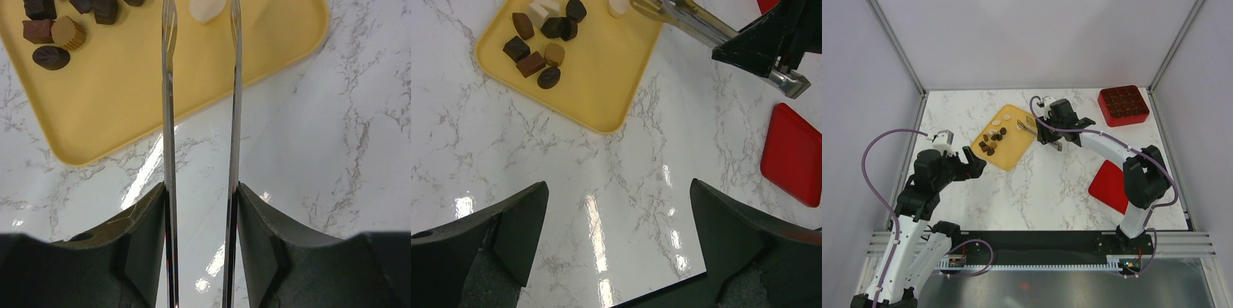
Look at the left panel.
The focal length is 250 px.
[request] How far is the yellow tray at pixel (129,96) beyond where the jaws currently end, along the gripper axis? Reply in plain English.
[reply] Roughly 13.8 cm ahead of the tips.
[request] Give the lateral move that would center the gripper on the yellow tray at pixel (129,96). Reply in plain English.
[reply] That's 7.7 cm left.
